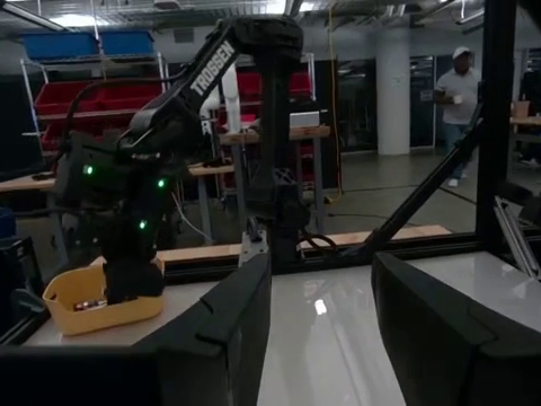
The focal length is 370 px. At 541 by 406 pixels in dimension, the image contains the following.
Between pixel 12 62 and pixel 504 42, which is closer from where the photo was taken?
pixel 504 42

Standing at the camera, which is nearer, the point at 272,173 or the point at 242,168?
the point at 272,173

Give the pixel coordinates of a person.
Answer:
(458,96)

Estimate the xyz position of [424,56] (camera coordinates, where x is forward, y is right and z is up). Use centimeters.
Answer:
(495.7, 213.3, 202.2)

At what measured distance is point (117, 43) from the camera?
3553mm

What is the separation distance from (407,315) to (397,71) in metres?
5.50

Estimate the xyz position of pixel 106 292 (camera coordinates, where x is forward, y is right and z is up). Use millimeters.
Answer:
(420, -186, -102)

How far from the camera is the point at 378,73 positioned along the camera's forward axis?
16.252 feet

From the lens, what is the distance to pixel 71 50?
3496 mm

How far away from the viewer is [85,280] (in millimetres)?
569

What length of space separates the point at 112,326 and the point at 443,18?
18.790ft

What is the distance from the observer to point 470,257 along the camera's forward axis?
2.041 feet

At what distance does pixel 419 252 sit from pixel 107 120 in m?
3.47

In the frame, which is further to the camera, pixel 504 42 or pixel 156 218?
pixel 504 42

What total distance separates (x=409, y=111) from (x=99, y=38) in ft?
12.84

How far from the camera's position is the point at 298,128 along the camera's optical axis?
266.0 cm

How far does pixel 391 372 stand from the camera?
37.3cm

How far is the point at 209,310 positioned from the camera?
0.07 metres
